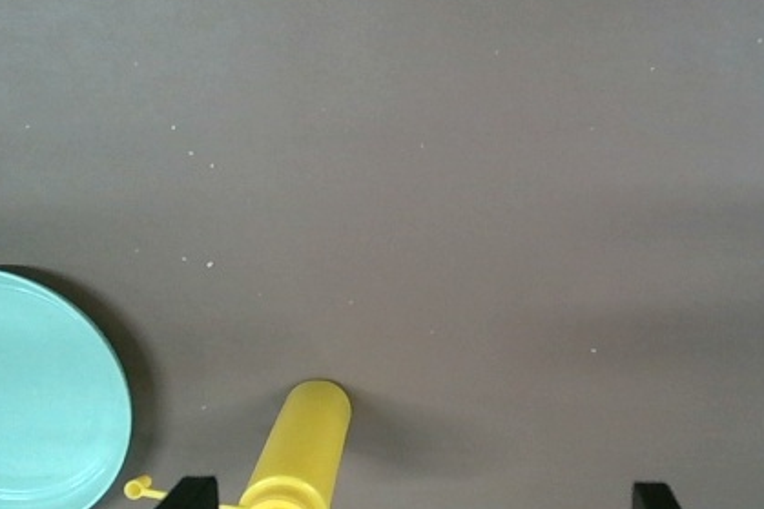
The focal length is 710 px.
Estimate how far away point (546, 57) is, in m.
0.46
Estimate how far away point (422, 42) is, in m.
0.46
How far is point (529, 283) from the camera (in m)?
0.49
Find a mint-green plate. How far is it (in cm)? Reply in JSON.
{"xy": [10, 394], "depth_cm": 49.9}
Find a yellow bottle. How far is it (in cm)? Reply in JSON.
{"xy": [285, 504], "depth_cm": 36.3}
